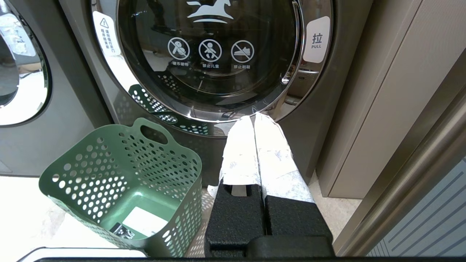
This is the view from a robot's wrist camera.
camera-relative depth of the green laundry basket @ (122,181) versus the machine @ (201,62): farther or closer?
Farther.

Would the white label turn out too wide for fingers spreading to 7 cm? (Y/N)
N.

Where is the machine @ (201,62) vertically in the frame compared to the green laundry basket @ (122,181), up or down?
Up.

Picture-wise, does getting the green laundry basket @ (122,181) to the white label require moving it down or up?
Up.

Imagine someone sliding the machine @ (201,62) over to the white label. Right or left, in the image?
Right.

